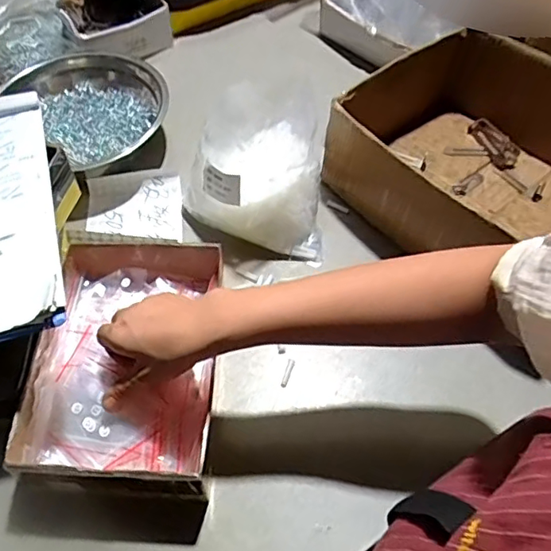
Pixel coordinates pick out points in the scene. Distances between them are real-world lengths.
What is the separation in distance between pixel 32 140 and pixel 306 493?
0.436 m

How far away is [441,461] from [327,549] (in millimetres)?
134

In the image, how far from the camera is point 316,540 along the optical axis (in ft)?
1.619

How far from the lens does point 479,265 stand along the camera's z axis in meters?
0.417

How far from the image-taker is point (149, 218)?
69.6 centimetres

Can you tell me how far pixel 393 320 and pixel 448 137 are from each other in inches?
17.44

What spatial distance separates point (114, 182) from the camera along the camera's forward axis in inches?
27.93

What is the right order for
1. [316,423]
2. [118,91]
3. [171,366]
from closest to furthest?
[171,366]
[316,423]
[118,91]

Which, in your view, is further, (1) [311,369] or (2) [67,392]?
(1) [311,369]

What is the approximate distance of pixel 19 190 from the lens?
1.642ft

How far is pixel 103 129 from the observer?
76.8 centimetres

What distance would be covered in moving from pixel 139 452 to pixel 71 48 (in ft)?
2.079

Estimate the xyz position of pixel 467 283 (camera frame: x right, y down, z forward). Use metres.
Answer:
(0.136, 0.006, 0.416)

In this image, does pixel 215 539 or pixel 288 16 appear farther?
pixel 288 16

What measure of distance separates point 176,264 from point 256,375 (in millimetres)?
151

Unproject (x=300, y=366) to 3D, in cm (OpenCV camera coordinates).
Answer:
(2.5, 9.6, 58.5)

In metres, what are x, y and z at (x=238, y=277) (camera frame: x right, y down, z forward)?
(-0.046, 0.003, 0.647)

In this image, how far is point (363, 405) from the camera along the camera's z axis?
0.564 m

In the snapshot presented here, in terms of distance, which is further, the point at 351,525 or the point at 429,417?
the point at 429,417

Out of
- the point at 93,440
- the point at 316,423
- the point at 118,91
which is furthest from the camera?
the point at 118,91

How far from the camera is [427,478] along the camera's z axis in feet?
1.724

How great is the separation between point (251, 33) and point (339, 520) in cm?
80.6

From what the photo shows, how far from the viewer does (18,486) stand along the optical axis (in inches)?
19.21
